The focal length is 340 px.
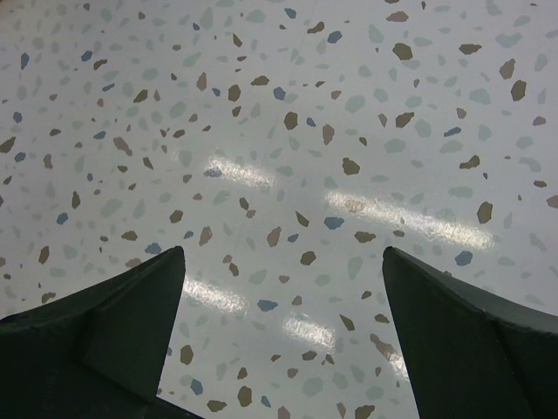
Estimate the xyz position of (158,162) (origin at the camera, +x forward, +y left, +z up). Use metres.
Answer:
(0.372, 0.139, 0.057)

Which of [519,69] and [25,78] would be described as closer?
[519,69]

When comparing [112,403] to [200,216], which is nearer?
[112,403]

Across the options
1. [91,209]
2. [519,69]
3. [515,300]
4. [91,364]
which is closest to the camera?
[91,364]

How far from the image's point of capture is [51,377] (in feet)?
0.214

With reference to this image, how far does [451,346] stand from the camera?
89 millimetres

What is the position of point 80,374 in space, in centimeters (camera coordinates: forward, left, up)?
(7.4, 4.5, -3.5)

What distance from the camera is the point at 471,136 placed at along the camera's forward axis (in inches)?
12.51

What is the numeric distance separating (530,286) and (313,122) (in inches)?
9.72

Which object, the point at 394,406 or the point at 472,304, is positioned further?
the point at 394,406

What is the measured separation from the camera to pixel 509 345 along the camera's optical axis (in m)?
0.065

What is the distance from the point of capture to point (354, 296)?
320 mm

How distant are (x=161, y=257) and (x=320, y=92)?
0.274 m

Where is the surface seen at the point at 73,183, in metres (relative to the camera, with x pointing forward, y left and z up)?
(0.389, 0.243, 0.036)

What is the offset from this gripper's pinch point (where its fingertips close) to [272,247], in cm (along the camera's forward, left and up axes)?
(19.0, 1.2, -1.4)

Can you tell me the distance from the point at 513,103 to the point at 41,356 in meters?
0.382

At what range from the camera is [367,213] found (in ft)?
1.071

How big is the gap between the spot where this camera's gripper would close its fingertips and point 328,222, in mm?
188

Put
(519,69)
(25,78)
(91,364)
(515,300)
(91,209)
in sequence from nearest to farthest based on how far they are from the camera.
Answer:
1. (91,364)
2. (515,300)
3. (519,69)
4. (91,209)
5. (25,78)

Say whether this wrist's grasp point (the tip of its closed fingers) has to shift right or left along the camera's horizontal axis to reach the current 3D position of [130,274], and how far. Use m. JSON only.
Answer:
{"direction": "left", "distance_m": 0.048}

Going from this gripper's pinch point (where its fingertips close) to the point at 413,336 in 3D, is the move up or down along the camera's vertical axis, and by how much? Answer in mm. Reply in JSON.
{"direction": "down", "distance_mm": 23}

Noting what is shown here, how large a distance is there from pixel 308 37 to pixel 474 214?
242 mm

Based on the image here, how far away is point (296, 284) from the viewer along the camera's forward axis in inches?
13.02

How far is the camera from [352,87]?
344mm

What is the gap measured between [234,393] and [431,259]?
0.224 meters

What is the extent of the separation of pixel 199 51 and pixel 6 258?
32.6 cm

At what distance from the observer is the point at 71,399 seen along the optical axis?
2.84 inches
